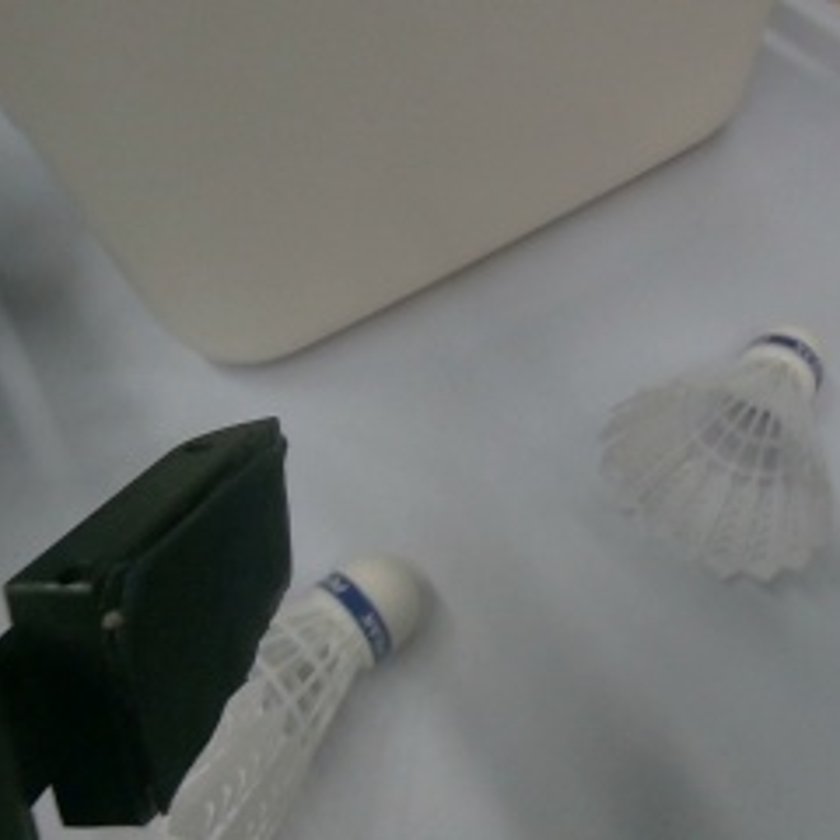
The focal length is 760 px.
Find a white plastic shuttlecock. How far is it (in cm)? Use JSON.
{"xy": [715, 463], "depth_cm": 23.6}
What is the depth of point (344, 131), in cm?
19.1
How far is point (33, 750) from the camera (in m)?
0.06
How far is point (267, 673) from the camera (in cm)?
16.7
